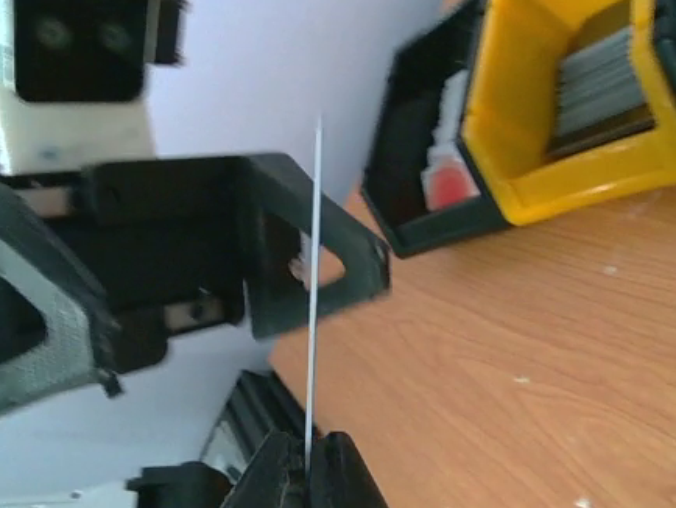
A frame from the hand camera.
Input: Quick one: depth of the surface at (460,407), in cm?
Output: 41.3
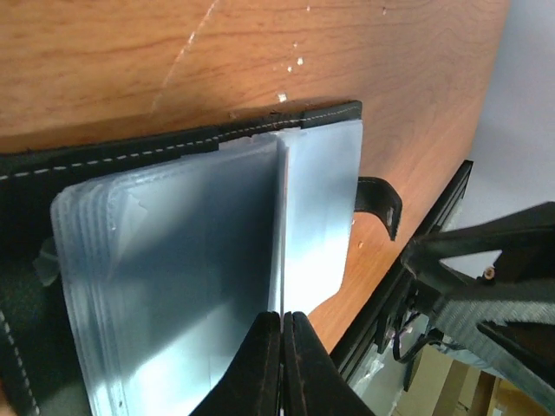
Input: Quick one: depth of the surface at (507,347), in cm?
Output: 12.9
